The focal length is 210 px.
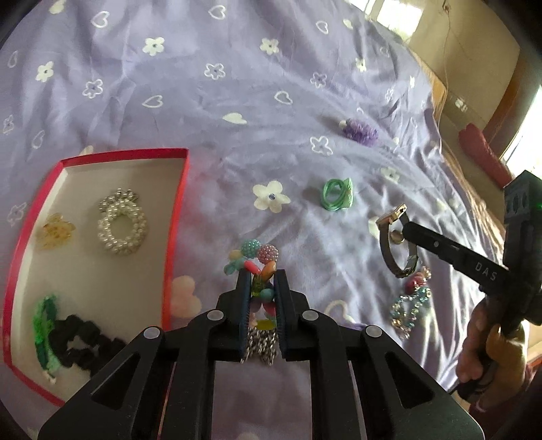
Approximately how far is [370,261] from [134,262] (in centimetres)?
24.9

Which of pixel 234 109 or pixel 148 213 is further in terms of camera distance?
pixel 234 109

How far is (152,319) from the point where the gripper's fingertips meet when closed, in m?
0.100

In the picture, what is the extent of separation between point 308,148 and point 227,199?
15.5 centimetres

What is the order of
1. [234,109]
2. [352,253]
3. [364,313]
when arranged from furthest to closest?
[234,109], [352,253], [364,313]

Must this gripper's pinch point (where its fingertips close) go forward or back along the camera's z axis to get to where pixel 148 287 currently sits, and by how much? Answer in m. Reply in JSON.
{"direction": "forward", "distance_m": 0.025}

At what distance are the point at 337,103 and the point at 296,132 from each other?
0.719 ft

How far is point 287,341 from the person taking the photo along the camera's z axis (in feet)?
0.233

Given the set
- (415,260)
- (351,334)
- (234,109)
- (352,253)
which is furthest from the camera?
(234,109)

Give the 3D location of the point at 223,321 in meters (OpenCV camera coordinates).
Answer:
(-0.015, 0.039, 0.075)

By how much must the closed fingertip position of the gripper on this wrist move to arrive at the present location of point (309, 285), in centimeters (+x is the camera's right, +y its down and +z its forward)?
(4.5, 2.4, 5.6)

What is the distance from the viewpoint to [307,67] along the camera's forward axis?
376 mm

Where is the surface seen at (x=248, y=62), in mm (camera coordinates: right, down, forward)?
(-28, -334, 343)

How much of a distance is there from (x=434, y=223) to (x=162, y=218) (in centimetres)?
41.6

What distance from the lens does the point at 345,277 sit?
198 mm

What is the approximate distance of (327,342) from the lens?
6.4 centimetres

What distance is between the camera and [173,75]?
0.295m

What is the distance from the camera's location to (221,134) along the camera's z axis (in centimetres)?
26.8

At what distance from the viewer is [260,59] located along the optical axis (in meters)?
0.348

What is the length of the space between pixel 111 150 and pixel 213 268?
0.229 metres

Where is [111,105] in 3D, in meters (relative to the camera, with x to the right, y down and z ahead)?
(-0.259, -0.203, 0.249)

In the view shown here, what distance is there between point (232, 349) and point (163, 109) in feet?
1.095

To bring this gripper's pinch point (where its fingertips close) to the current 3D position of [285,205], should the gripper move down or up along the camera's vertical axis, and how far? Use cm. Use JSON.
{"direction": "up", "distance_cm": 5.4}

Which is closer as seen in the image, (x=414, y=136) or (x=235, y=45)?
(x=235, y=45)

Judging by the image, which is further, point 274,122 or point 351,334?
point 274,122

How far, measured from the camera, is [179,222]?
0.198 m

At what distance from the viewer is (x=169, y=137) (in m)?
0.250
